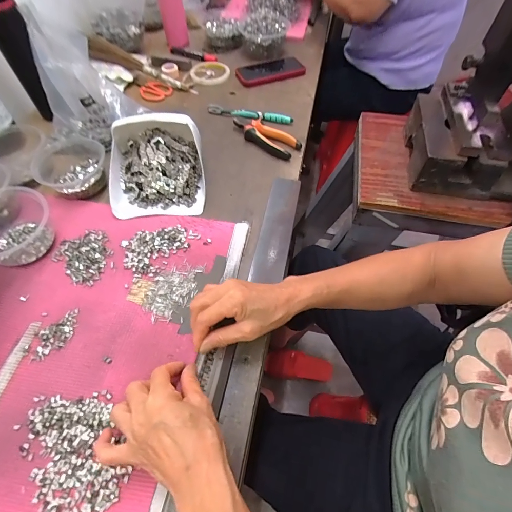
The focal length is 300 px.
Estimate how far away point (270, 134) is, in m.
0.591
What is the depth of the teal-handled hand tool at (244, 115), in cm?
65.1
